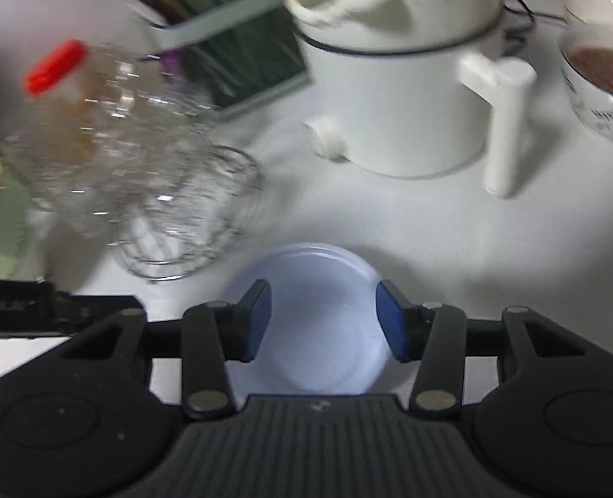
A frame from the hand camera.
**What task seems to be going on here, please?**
The gripper seems to be reaching to pick up or put down a round dish on the table.

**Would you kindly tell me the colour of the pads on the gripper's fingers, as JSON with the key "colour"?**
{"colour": "blue"}

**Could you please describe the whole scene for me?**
A black gripper with two blue-padded fingers is above a light-coloured surface, with a round, pale dish between its fingers. Behind it are a large white container with a handle, a wire rack with clear glassware and a container with a coloured cap. Part of another bowl with dark contents shows at the right edge.

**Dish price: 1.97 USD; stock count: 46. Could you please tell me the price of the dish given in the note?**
The dish's price is given as 1.97 USD.

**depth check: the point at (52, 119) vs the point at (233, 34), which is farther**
point at (233, 34)

